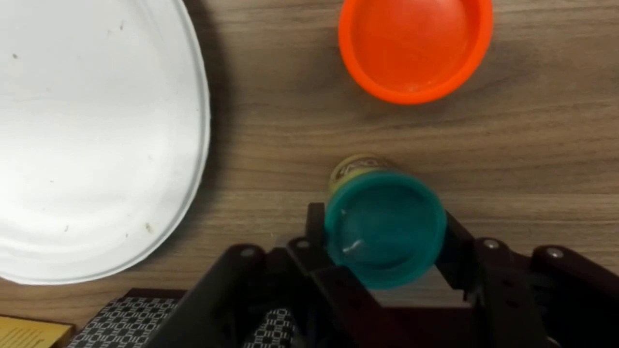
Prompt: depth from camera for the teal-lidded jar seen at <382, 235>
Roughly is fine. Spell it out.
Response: fifteen centimetres

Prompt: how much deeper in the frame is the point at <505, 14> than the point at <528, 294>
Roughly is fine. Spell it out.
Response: seven centimetres

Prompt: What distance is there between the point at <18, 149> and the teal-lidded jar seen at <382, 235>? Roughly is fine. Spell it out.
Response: twenty-one centimetres

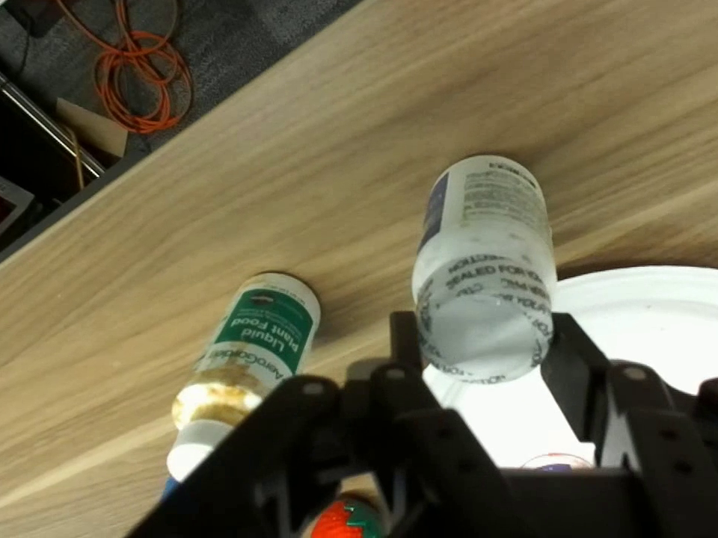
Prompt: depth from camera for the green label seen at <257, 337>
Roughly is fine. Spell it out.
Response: twenty-two centimetres

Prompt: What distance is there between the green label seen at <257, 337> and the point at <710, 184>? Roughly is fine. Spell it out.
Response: nineteen centimetres

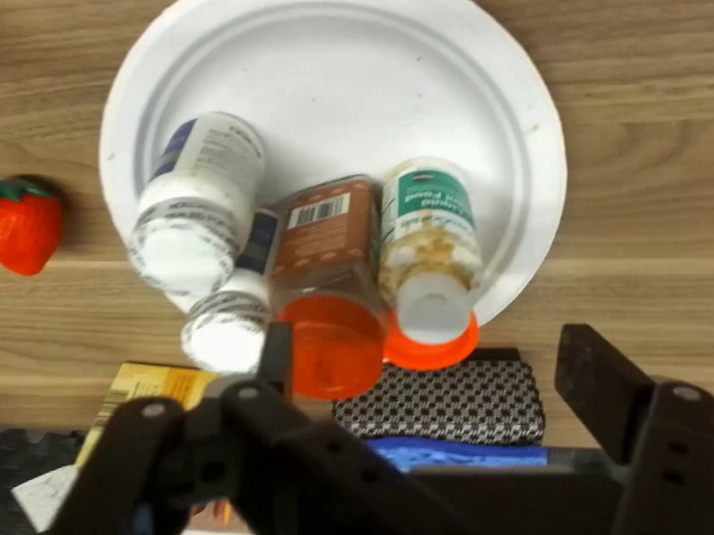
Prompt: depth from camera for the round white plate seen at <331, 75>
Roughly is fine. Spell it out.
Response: twenty-four centimetres

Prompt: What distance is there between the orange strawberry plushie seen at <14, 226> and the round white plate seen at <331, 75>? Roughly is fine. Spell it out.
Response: seventeen centimetres

